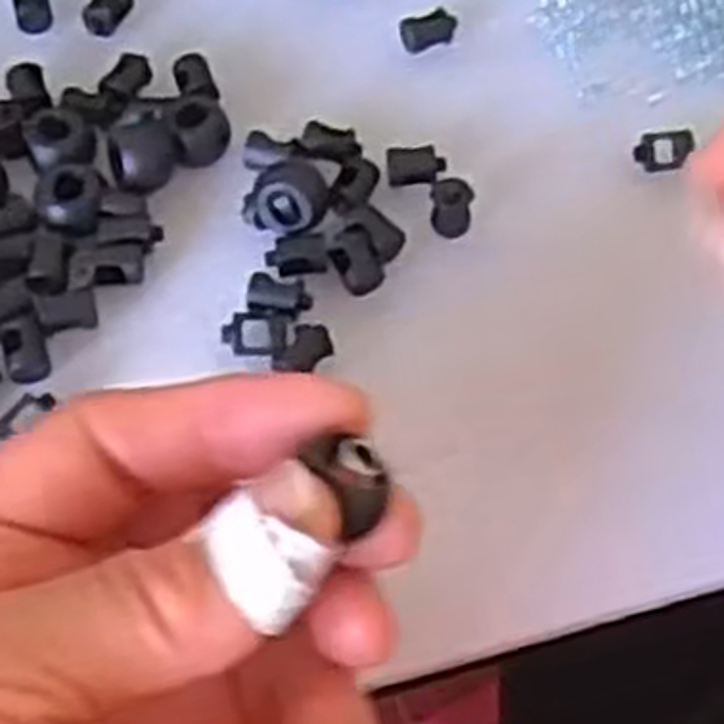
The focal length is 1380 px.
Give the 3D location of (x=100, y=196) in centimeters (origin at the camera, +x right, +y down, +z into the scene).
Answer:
(-6.2, -3.9, 33.0)

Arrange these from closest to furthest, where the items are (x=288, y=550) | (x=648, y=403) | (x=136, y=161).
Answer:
(x=288, y=550)
(x=648, y=403)
(x=136, y=161)

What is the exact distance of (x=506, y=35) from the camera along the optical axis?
36.3 cm

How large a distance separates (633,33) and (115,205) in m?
0.143

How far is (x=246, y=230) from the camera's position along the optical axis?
32.8cm

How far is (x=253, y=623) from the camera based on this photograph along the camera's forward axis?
206 millimetres

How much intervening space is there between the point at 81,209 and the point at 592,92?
0.432 ft

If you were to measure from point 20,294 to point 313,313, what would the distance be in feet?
0.216

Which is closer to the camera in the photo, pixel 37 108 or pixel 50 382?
pixel 50 382

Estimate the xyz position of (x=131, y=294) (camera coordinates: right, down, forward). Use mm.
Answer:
(-53, -16, 322)

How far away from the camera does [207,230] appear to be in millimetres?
329

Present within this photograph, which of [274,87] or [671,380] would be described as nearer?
[671,380]

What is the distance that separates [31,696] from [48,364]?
12.5 centimetres

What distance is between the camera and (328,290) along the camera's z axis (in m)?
0.322

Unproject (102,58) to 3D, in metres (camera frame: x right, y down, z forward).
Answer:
(-0.067, -0.078, 0.356)

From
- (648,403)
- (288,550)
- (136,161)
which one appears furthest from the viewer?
(136,161)

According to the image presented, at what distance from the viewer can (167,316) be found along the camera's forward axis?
32.0 cm

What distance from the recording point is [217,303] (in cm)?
32.1

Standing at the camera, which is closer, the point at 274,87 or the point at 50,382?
the point at 50,382

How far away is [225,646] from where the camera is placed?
20.7 cm

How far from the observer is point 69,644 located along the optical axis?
0.200 meters

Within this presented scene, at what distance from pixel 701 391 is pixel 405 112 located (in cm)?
10.8

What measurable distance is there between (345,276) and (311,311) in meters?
0.012
